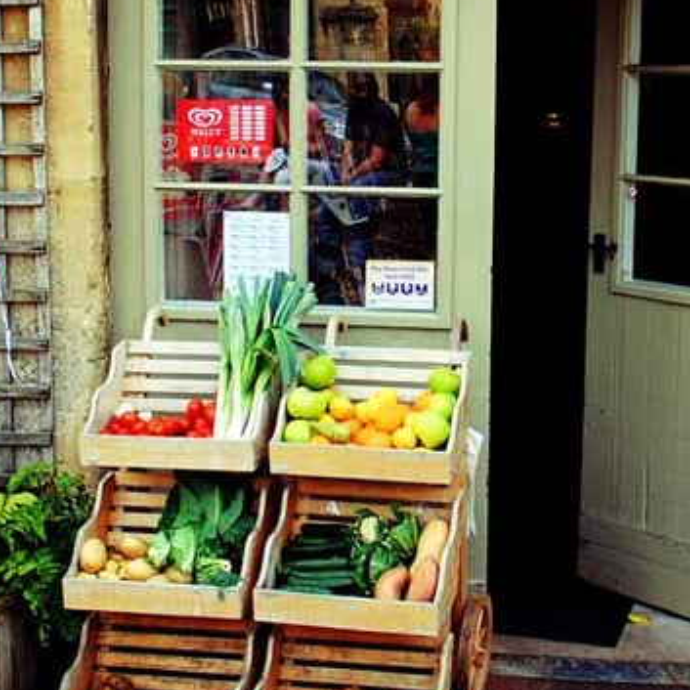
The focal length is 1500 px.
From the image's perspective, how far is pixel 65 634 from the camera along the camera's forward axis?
17.4 feet

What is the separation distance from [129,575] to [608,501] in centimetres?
242

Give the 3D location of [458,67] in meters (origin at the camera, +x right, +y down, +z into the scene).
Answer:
(0.42, -1.04, 5.59)

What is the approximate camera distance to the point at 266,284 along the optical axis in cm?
534

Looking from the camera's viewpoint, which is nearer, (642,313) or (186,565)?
(186,565)

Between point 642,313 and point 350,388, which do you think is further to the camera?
point 642,313

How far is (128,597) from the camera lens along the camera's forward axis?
499cm

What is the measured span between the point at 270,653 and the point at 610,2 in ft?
10.2

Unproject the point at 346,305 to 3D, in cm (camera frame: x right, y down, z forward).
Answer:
(1, -15, 587)

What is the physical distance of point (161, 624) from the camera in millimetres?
5233

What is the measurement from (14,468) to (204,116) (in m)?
1.56

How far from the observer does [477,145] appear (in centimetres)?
561

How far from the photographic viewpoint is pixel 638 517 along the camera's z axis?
648 cm

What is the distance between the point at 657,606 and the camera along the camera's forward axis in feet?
21.1

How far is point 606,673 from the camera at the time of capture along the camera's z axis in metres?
5.86

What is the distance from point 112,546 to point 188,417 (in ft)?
1.68

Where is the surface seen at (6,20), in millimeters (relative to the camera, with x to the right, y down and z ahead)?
(-1287, -1235, 5720)

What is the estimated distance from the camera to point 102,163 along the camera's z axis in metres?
5.81

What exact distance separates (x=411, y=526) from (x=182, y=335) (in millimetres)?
1366

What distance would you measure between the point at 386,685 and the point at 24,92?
8.44ft
